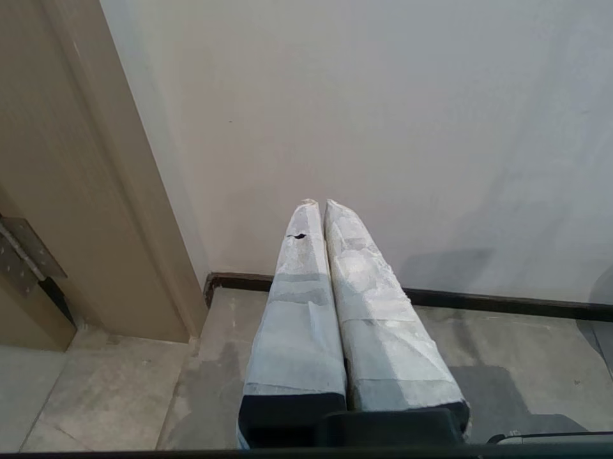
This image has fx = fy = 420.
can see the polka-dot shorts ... No
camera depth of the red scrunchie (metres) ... Red scrunchie not visible
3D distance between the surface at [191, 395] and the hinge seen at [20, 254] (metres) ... 0.408
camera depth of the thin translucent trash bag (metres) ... No thin translucent trash bag in view
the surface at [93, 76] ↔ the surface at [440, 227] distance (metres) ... 0.598
